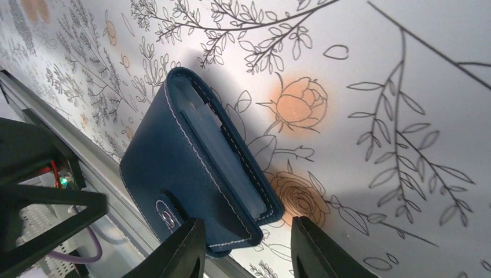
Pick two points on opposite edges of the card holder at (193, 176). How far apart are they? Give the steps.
Real size ≈ 7.0 cm
Edges: (149, 108), (236, 248)
Size in the image = sqrt((236 - 149)^2 + (248 - 108)^2) = 165 px
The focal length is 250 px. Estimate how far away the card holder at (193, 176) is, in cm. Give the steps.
Distance = focal length * real size / size in the image = 250 * 7.0 / 165 = 10.6 cm
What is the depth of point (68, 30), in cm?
18.8
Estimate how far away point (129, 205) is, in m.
0.235
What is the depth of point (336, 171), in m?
0.082
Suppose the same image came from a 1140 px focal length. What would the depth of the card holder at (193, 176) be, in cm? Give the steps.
Distance = focal length * real size / size in the image = 1140 * 7.0 / 165 = 48.4 cm
